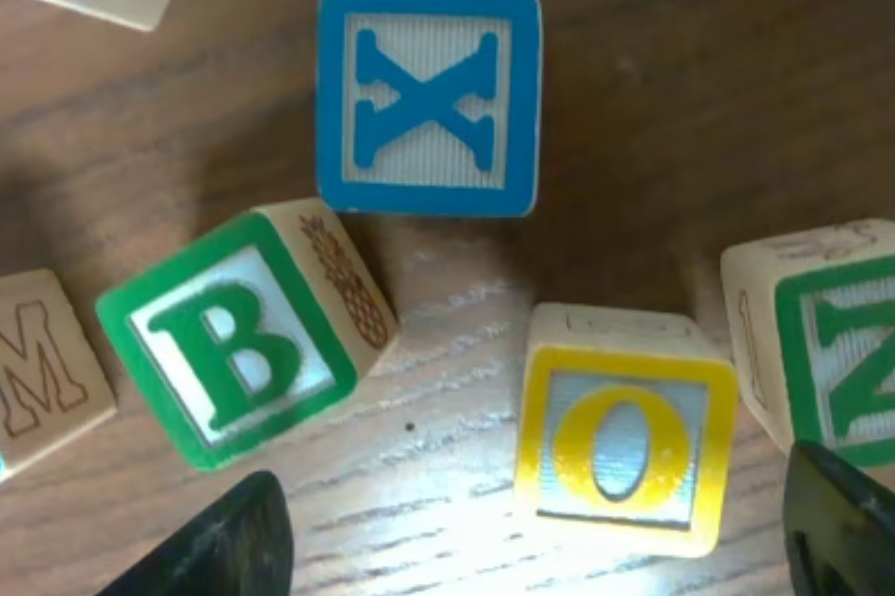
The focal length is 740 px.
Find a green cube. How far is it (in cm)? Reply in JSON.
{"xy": [236, 325], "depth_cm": 10.5}
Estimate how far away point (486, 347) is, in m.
0.135
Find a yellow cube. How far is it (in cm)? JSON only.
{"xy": [624, 443], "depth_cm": 10.4}
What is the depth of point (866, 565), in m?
0.073
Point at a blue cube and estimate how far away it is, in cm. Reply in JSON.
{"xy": [427, 137], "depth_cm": 10.0}
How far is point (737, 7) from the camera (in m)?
0.125
